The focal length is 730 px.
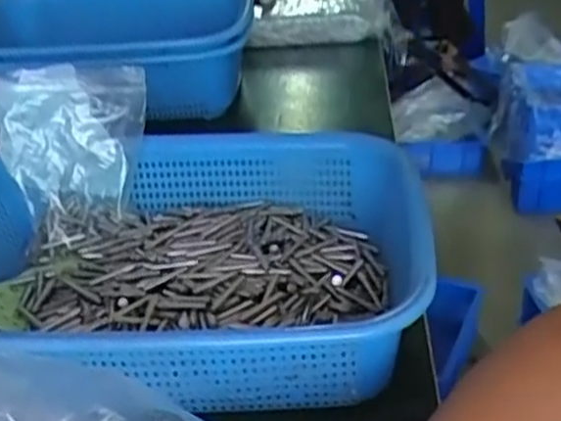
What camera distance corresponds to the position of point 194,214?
518 mm

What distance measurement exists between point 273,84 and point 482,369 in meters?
0.644

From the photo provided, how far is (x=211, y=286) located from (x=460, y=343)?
128.4 cm

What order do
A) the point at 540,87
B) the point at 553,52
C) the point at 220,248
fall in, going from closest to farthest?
the point at 220,248 < the point at 540,87 < the point at 553,52

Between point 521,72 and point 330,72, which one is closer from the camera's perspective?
point 330,72

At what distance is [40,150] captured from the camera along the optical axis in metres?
0.487

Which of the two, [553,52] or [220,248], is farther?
[553,52]

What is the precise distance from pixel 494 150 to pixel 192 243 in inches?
76.72

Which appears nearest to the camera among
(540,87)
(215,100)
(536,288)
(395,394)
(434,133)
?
(395,394)

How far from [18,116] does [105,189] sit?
0.242 ft

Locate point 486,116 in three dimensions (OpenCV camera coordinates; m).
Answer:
(0.719, -0.330, 2.523)

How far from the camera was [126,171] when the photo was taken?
518 millimetres

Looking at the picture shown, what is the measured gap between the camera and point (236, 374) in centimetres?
36.2

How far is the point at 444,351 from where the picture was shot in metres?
1.627

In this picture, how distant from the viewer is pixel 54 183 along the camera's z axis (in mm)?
497

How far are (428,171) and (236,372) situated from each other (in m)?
2.316

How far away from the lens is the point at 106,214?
513 mm

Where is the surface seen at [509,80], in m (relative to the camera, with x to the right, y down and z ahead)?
(0.671, -0.380, 2.109)

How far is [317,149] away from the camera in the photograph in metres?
0.505

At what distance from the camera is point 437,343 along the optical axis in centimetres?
160.1

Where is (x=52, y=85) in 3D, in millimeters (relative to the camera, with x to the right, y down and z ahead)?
(-149, -82, 485)

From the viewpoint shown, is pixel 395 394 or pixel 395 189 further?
pixel 395 189

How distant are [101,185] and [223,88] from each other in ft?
0.940
